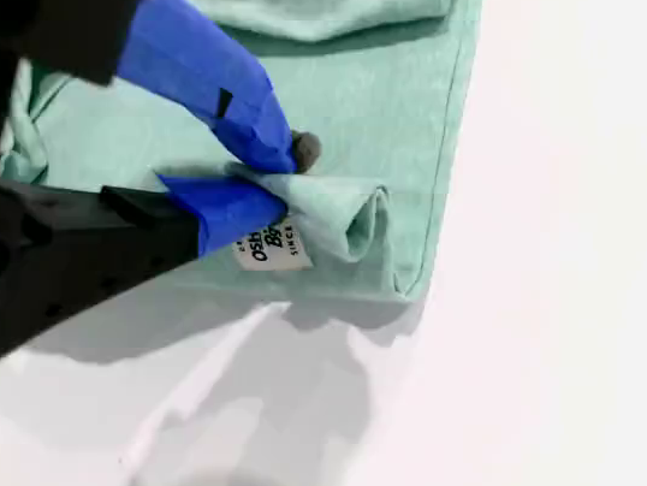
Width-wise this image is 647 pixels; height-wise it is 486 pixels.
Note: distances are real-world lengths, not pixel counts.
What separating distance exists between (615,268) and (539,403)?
0.128 ft

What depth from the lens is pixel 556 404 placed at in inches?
4.61

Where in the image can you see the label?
(267, 244)

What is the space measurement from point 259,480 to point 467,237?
91 mm

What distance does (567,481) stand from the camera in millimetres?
110

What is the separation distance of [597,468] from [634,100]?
0.331 feet

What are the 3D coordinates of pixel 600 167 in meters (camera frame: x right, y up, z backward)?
(0.073, 0.022, -0.135)

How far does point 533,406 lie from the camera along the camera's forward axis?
11.9cm

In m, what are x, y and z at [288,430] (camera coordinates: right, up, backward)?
(-0.009, -0.056, -0.145)

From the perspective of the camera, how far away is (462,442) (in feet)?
0.403

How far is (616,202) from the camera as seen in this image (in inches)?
5.08

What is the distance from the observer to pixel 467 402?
12.6cm

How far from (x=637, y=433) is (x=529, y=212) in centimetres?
6.0

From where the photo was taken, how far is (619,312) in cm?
11.9

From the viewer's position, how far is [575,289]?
0.125 meters
